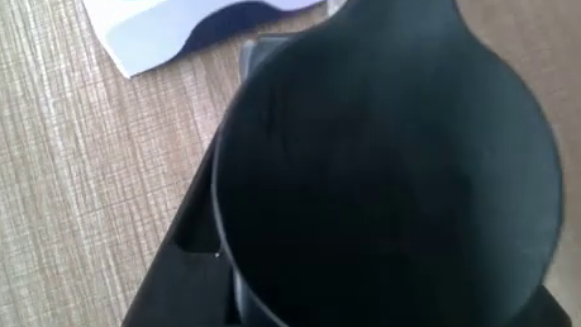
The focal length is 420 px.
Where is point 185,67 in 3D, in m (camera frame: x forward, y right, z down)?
(0.201, -0.052, -0.047)

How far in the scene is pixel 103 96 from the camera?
198 mm

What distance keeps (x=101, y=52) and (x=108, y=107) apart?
0.03 m

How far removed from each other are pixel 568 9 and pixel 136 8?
21.8 centimetres

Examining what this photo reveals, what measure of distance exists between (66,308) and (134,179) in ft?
0.22

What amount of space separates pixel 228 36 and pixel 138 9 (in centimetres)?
5.5

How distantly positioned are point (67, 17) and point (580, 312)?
11.31 inches

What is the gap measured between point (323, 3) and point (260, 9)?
0.04 m

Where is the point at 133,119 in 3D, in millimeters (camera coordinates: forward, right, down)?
(198, -77, -21)

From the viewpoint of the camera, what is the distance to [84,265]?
190mm

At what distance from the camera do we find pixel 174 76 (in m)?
0.20

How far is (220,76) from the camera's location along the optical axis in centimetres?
20.2

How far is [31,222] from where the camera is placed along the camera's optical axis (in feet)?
0.63

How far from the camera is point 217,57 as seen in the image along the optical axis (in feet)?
0.66

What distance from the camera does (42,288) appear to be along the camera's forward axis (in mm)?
188

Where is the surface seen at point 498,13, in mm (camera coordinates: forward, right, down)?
(215, 109, -79)

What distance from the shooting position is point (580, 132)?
21.0 centimetres

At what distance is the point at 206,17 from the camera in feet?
0.56
